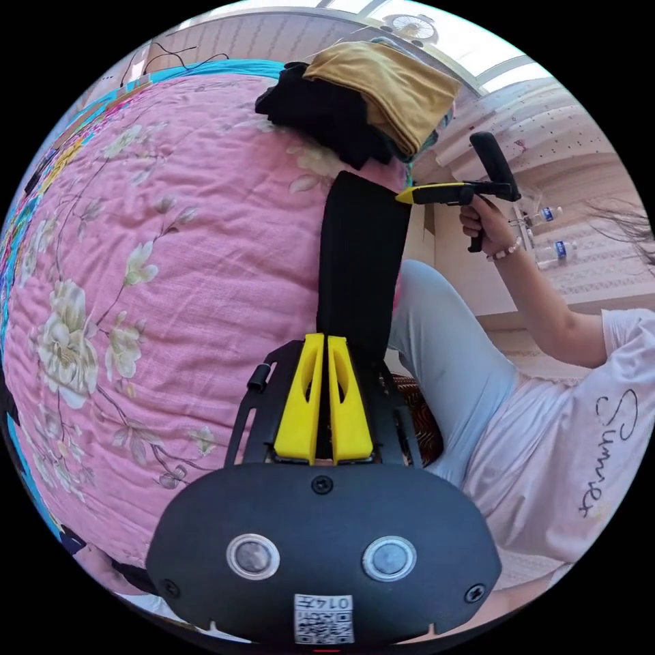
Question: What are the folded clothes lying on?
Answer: A pink floral bed cover

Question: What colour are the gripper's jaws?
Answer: Yellow

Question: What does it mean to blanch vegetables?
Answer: Boil briefly, then chill in cold water

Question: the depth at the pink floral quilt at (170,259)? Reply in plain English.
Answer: Somewhere near 17 centimetres.

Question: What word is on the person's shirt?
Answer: Summer

